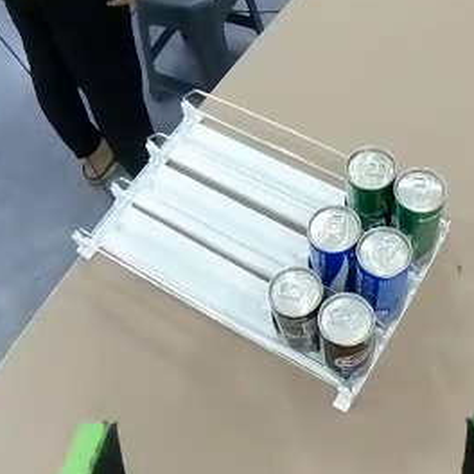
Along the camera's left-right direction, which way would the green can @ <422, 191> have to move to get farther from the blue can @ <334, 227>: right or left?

right

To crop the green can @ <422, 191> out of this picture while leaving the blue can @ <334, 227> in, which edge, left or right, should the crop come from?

right

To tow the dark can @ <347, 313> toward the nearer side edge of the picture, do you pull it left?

no

